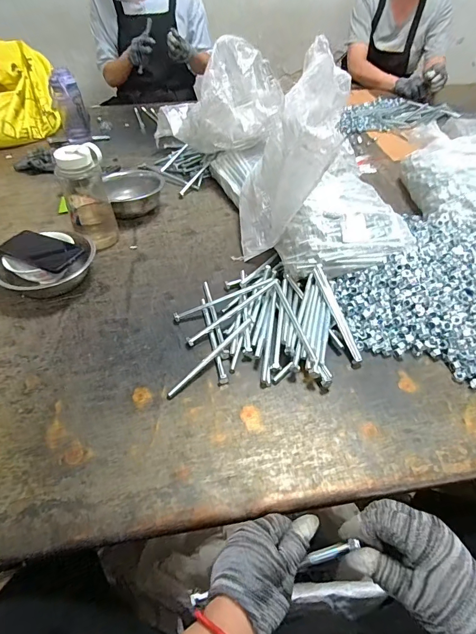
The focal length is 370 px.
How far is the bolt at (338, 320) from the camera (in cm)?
64.7
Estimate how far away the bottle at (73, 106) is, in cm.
112.3
